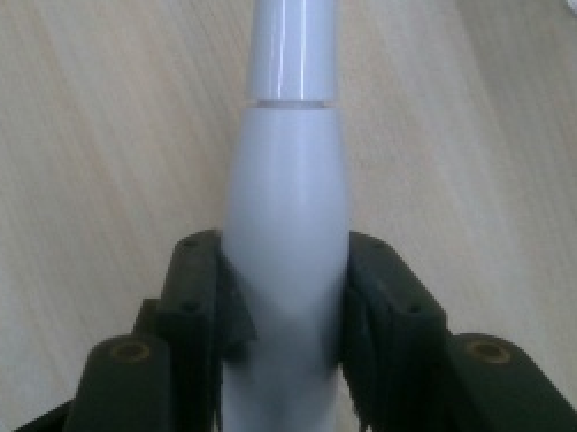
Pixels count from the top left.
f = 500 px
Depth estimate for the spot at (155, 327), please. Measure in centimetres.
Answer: roughly 7.0 centimetres
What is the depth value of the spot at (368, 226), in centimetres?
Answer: roughly 14.1 centimetres
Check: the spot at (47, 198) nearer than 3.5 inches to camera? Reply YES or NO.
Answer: NO
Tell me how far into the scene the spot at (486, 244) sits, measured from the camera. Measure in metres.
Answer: roughly 0.145 metres
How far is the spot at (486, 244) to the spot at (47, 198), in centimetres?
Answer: roughly 12.1 centimetres
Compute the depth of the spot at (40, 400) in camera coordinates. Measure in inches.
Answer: roughly 5.2 inches
